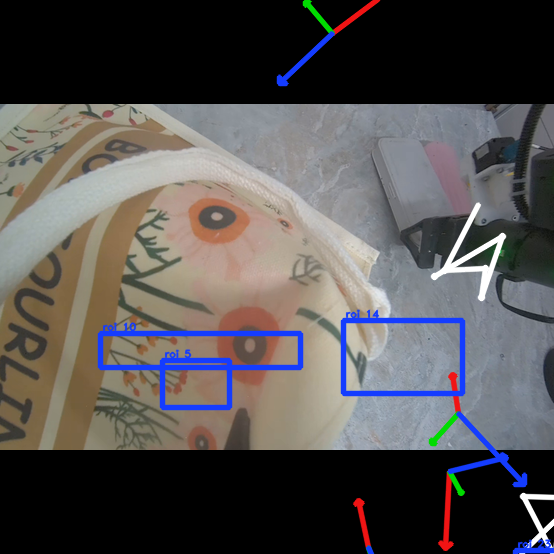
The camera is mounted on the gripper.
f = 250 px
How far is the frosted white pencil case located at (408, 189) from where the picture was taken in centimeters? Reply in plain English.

Around 45.4 cm.

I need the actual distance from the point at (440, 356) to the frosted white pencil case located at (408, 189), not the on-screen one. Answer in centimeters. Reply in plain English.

Around 26.4 cm, point to point.

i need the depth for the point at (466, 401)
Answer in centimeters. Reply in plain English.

Around 42.9 cm.

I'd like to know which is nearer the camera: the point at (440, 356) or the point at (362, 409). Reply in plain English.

The point at (362, 409) is nearer.

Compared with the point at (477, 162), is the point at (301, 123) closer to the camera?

No

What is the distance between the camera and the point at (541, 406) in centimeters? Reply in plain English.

It's 48.3 cm away.

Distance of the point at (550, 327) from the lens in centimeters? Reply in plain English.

Depth: 53.8 cm.

